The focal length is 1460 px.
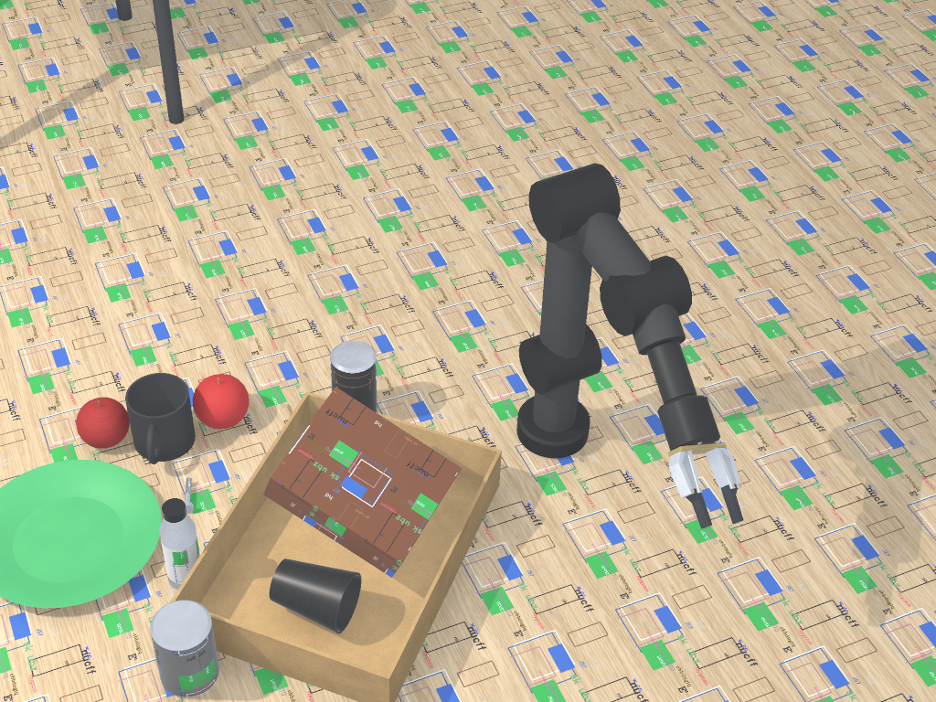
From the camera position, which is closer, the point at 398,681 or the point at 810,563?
the point at 398,681

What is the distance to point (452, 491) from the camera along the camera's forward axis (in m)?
2.071

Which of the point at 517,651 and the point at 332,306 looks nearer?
the point at 517,651

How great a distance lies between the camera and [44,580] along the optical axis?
1.938m

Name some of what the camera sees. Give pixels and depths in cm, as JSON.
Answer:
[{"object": "box", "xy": [362, 482], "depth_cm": 188.9}, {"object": "mug", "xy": [164, 430], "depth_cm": 205.5}]

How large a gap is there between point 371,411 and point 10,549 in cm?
52.7

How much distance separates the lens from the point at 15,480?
2038mm

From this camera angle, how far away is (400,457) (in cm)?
192.1

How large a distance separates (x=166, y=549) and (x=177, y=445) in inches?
9.44

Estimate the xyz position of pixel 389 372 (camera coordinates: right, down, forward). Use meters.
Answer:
(-0.120, 0.033, 2.242)

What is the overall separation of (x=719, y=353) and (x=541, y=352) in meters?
0.415

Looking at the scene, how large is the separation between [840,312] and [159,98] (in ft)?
4.301

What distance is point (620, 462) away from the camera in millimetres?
2123

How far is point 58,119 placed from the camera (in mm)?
2686

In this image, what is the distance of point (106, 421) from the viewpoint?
2.069m

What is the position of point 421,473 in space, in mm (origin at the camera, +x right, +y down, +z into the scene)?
(-61, 162, 1918)

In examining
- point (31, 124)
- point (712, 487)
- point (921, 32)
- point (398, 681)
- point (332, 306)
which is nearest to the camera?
point (398, 681)

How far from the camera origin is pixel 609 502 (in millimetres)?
2069
